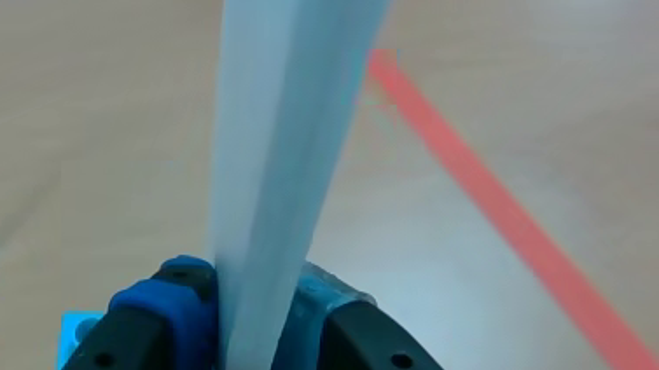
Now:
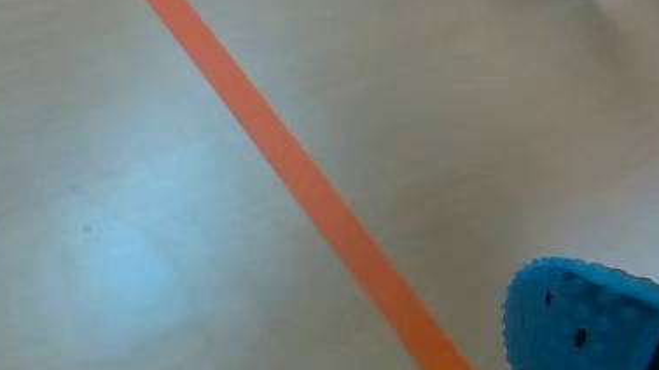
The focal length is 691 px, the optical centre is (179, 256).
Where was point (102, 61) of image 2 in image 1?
[499, 367]
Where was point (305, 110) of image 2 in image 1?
out of view
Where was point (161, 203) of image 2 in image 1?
out of view
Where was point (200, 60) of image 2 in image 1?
out of view
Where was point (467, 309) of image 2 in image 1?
out of view
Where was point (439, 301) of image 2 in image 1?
out of view
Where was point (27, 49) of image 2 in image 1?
hidden
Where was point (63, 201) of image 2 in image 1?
out of view
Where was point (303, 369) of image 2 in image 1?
out of view
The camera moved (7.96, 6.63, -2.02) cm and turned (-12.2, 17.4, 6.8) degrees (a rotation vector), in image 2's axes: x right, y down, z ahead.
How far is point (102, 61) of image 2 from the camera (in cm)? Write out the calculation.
In image 1: (499, 367)
Lens distortion: small
With the camera's turn undone = (499, 367) rotated by (12.2, -17.4, -6.8) degrees = (269, 192)
Shift in x = 269 - 102 = 167 px
Pixels from centre = 269 - 179 = 90 px
Depth = (focal length * move right - pixels from centre * move ahead) / shift = (691 * 7.96 - 90 * (-2.02)) / 167 = (5500.36 - (-181.8)) / 167 = 5682.16 / 167 = 34.0 cm
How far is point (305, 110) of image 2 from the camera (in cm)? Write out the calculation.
In image 1: out of view, so can't triangulate
Estimated depth ≈ 33.9 cm
